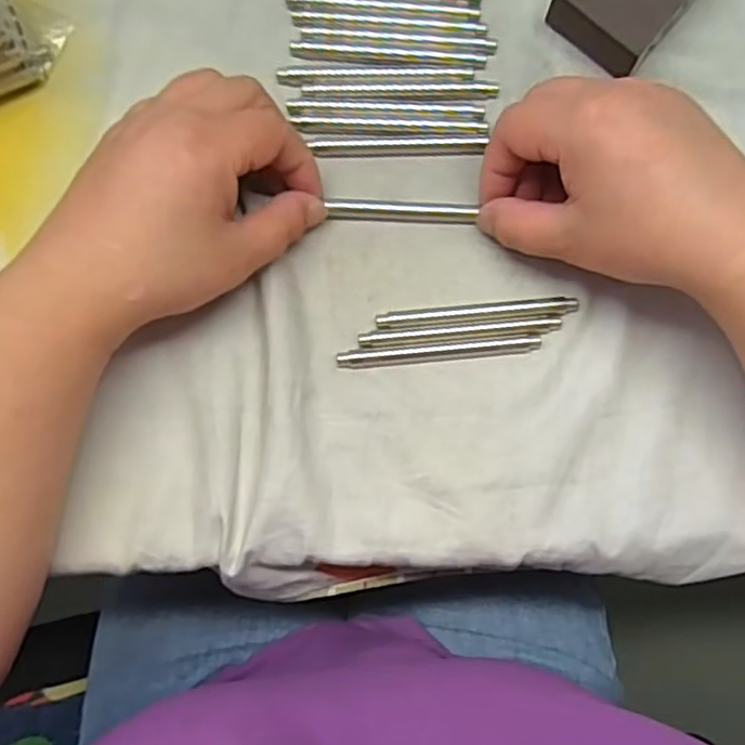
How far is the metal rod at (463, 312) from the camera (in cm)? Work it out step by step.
Endpoints: (374, 322), (579, 304)
Physical span ≈ 9.5 cm
Span in pixels = √((579 - 374)² + (322 - 304)²) = 206 px
Focal length ≈ 720 px
Distance = focal length × physical span / span in pixels = 720 × 9.5 / 206 = 33.2 cm
